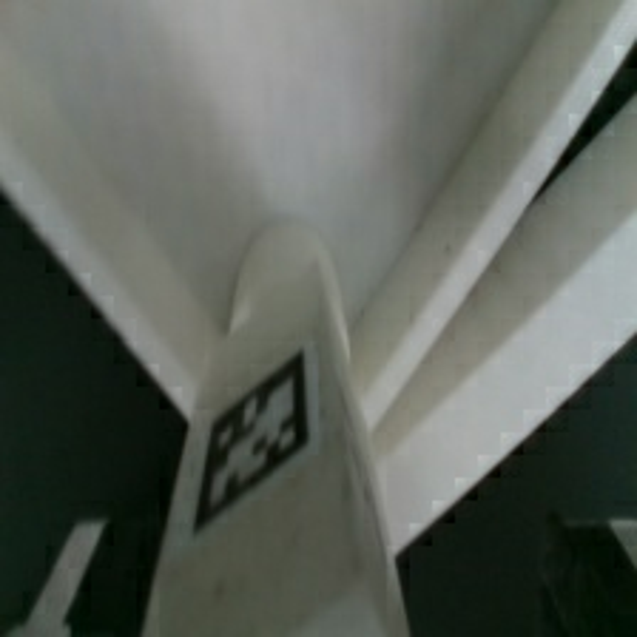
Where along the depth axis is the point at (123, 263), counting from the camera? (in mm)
122 millimetres
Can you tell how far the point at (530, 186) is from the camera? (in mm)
116 millimetres
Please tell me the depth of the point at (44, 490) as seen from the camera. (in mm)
154 millimetres
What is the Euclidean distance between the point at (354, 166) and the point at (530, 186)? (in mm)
49 millimetres
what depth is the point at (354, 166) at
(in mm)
136 millimetres
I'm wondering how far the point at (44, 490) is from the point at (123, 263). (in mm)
67 millimetres
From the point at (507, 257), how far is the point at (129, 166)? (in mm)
110 millimetres
